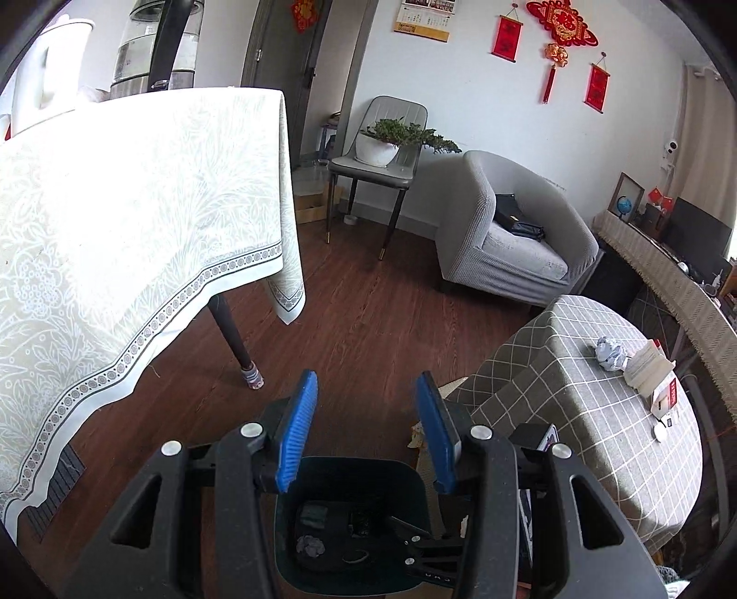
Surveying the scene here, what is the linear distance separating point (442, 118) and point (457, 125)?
0.312ft

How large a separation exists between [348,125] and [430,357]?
4.642ft

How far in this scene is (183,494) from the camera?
0.168ft

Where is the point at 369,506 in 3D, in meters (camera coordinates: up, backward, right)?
(-0.460, -0.528, 0.007)

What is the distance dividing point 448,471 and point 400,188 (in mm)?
1287

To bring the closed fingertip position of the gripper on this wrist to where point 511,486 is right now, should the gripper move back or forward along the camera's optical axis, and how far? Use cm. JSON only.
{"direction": "back", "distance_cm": 7.6}

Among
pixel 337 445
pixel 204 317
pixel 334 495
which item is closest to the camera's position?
pixel 334 495

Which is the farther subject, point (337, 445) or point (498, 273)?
point (498, 273)

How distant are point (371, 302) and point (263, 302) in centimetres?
42.9

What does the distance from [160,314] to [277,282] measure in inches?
10.41

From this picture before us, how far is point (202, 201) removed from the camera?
10.81 inches

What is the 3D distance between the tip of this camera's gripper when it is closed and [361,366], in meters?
0.773

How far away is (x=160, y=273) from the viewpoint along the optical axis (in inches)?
9.68

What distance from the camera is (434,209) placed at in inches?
64.38

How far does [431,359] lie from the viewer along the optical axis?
966 mm

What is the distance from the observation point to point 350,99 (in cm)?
137.8

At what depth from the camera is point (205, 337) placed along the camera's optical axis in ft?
2.716

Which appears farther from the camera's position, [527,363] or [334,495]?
[334,495]

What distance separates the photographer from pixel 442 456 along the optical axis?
75 mm

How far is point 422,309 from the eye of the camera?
118.0 cm

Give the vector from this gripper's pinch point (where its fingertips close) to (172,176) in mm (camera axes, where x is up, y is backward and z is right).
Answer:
(164, -82, -194)

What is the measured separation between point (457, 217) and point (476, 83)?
89.9 centimetres

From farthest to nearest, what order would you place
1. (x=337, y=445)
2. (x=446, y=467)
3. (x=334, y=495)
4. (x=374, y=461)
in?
1. (x=337, y=445)
2. (x=334, y=495)
3. (x=374, y=461)
4. (x=446, y=467)

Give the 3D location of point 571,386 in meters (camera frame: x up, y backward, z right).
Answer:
(-0.093, -0.253, 0.237)

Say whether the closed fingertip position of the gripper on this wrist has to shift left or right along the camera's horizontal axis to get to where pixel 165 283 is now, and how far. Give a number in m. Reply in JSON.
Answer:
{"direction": "left", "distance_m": 0.224}

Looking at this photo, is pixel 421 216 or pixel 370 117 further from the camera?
pixel 421 216

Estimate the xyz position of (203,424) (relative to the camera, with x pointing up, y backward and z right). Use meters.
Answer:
(-0.314, -0.610, -0.429)
